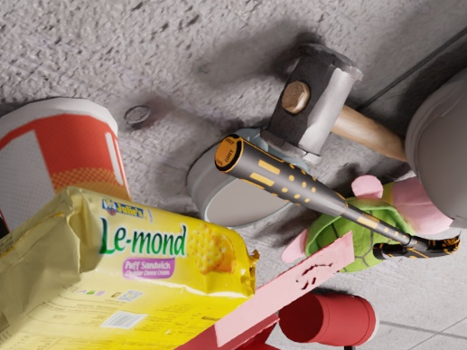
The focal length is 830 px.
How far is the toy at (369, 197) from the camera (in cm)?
102.4
